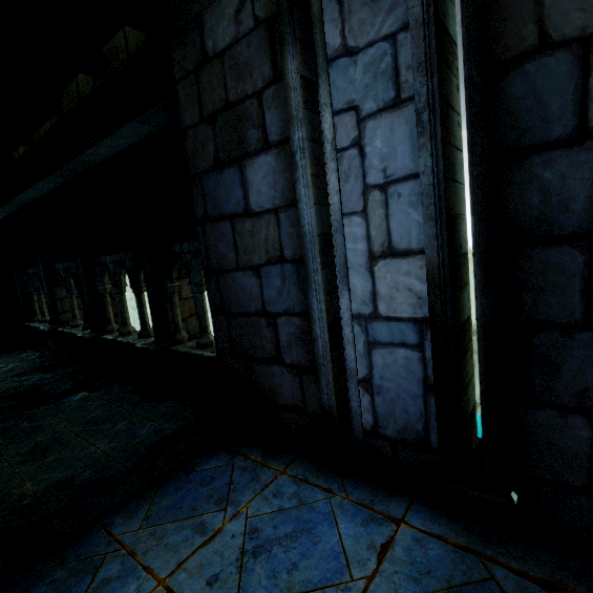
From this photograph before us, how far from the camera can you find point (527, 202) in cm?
170

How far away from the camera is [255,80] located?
2.65 metres

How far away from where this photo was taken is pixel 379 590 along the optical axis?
1.77 metres

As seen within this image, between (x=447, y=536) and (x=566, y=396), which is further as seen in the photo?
(x=447, y=536)

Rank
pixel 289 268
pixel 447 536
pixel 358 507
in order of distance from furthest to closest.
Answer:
pixel 289 268
pixel 358 507
pixel 447 536

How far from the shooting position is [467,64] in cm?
177

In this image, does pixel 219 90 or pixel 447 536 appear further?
pixel 219 90

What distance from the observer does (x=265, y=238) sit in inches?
115

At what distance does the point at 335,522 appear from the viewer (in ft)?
7.34

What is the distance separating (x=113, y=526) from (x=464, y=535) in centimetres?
235

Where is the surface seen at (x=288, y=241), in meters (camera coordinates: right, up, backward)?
(-0.06, 0.45, -2.75)

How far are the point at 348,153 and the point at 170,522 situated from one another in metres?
2.86

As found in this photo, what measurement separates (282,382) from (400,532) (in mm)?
1436

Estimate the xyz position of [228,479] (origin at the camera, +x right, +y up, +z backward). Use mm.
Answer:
(-552, -1487, -2808)

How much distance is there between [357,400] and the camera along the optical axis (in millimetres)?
2602

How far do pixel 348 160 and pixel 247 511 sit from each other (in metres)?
2.57

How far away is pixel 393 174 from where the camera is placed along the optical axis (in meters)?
2.11

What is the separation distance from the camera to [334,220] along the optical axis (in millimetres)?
2428

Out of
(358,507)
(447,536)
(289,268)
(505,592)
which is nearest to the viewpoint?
(505,592)

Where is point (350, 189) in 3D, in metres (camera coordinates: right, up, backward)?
(0.38, 0.76, -2.33)

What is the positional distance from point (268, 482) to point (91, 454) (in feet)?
12.6

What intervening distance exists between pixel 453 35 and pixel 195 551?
3748mm

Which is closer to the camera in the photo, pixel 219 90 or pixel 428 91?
pixel 428 91
